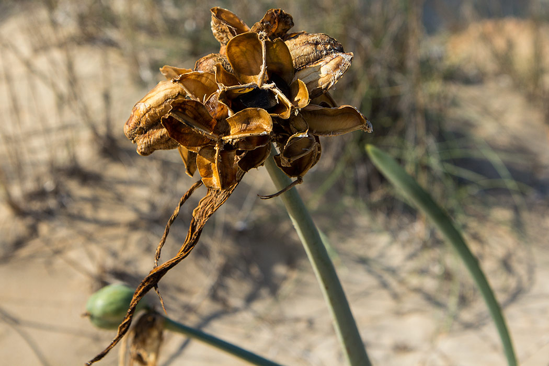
### The seed pod cluster @ (248, 101) less wide than 4 centimetres?
no

### Could a parallel gripper set to 4 centimetres close around the dried seed capsule @ (151, 118)?
yes

### Ranking the green unripe seed pod @ (110, 306) and the seed pod cluster @ (248, 101) by distance from the camera, which comes out farther?
the green unripe seed pod

### camera to the dried seed capsule @ (151, 118) distance pls
A rough figure will do. Say it as you would aloud.
twenty-seven centimetres

### Compared to 1 centimetre, is the green unripe seed pod @ (110, 306) wider?
yes

### Guess how far the dark seed inside pod @ (257, 99) is from the lens. A rough figure will do. Say it as you would aloud.
twenty-five centimetres

